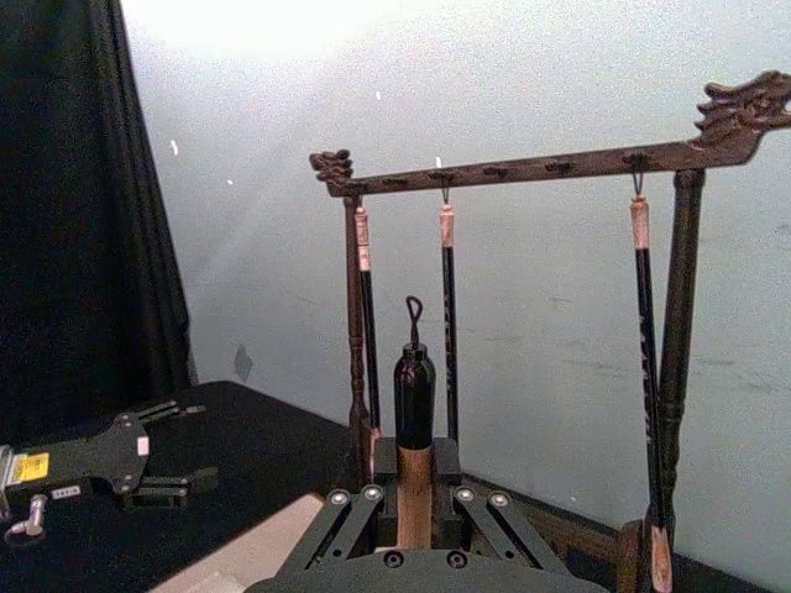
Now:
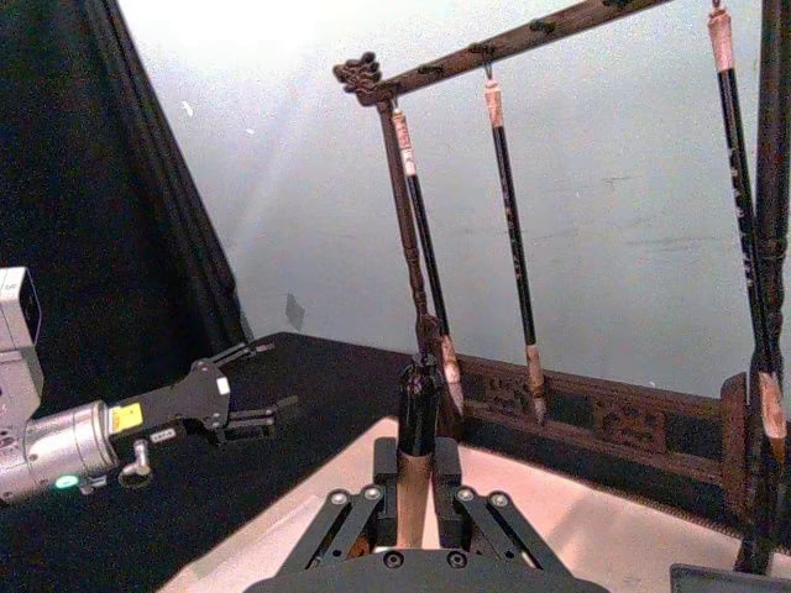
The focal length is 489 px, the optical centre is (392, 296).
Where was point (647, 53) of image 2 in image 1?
[596, 195]
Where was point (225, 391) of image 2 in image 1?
[144, 451]
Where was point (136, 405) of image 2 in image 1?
[45, 455]
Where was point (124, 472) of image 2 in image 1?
[12, 530]
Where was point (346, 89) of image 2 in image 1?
[319, 177]
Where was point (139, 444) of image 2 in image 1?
[36, 499]
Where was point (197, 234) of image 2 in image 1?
[159, 267]
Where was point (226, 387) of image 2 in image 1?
[146, 447]
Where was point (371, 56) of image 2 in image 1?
[346, 153]
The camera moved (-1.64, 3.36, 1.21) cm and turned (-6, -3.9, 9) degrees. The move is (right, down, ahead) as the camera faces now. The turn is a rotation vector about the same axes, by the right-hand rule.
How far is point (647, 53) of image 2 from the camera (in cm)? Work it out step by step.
Match in image 1: (596, 195)
Lens distortion: small
Corrected for the turn = (596, 195) rotated by (6, 3.9, -9) degrees = (620, 101)
Parallax in y = 101 - 53 = 48 px
Pixels from centre = 101 - 296 = -195 px
Depth = (focal length · move down - pixels from centre · move ahead) / parallax = (489 · 3.36 - (-195) · 1.21) / 48 = (1643.04 - (-235.95)) / 48 = 1878.99 / 48 = 39.1 cm
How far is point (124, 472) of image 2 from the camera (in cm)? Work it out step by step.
Match in image 1: (12, 530)
Lens distortion: small
Corrected for the turn = (12, 530) rotated by (6, 3.9, -9) degrees = (112, 509)
Parallax in y = 509 - 472 = 37 px
Pixels from centre = 509 - 296 = 213 px
Depth = (focal length · move down - pixels from centre · move ahead) / parallax = (489 · 3.36 - 213 · 1.21) / 37 = (1643.04 - 257.73) / 37 = 1385.31 / 37 = 37.4 cm
